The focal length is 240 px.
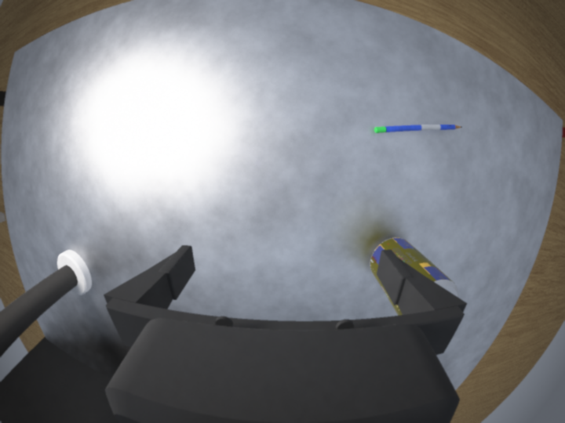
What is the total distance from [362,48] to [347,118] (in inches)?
3.80

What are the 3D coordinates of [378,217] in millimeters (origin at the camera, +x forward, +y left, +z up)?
(287, -123, -8)

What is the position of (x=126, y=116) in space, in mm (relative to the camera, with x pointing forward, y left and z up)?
(261, 215, 131)

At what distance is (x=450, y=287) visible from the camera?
17.7cm

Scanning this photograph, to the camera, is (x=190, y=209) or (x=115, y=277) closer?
(x=190, y=209)

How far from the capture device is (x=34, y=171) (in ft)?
0.93

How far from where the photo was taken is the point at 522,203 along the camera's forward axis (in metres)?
0.27

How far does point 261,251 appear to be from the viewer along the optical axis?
0.30m

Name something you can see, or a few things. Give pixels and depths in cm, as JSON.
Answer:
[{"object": "pen", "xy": [415, 128], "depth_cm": 24.9}]

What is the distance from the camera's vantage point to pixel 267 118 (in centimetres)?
26.1

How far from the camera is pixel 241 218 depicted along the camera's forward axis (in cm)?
29.3

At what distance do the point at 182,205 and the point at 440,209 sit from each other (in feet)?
1.15

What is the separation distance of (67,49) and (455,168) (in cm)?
66.3

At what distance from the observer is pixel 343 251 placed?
11.82 inches

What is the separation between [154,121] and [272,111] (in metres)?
0.15

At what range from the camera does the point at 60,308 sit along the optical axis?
1.209 ft

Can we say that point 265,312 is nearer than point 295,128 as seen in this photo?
No

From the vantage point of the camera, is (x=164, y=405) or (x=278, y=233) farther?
(x=278, y=233)
